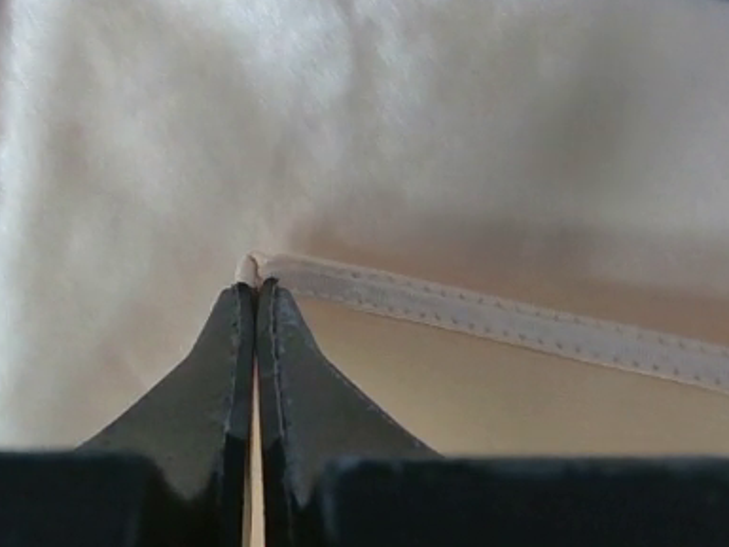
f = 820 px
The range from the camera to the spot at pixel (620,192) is 15 cm.
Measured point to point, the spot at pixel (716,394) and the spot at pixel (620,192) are 4 cm apart.
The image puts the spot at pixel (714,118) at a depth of 15 cm.
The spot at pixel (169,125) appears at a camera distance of 16 cm.
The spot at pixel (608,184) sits 15 cm from the camera.
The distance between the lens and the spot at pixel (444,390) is 16 cm.
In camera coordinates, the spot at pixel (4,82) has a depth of 16 cm.
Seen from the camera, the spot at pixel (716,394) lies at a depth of 16 cm.
